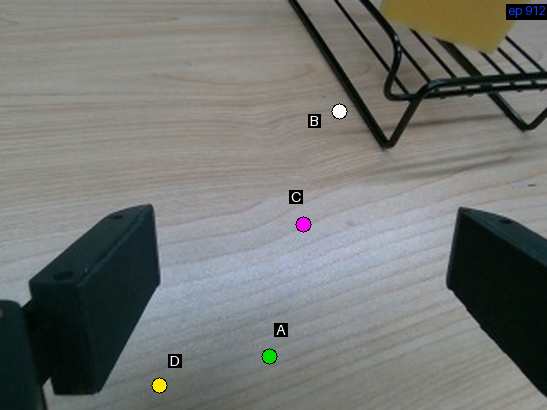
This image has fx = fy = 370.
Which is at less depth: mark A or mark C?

mark A

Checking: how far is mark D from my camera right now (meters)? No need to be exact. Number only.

0.12

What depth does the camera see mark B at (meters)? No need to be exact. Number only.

0.22

